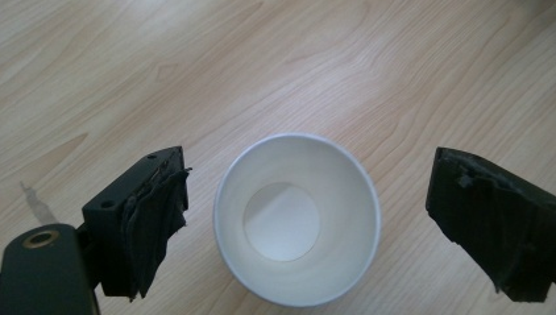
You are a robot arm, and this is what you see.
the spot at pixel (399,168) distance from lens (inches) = 8
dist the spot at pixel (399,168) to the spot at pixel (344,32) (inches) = 5
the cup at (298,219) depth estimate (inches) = 8
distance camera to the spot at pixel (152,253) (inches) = 3
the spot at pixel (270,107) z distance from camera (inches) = 9
